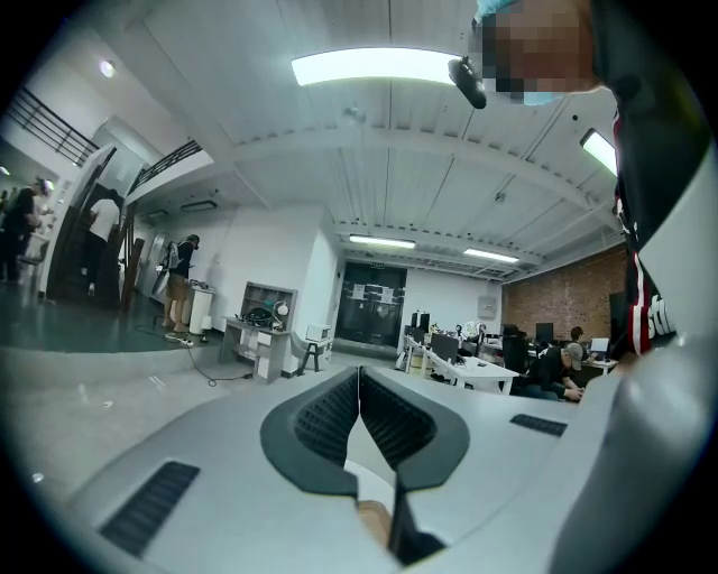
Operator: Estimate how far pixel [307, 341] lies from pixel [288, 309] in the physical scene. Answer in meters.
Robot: around 0.71m
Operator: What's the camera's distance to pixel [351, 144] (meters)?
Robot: around 1.46m
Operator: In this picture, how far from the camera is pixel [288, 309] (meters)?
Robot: around 2.45m
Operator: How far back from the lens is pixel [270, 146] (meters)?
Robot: around 1.57m
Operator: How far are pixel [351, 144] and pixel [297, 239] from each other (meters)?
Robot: around 1.78m
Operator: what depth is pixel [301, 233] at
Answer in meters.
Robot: around 2.81m
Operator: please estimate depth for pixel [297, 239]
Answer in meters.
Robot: around 2.80m
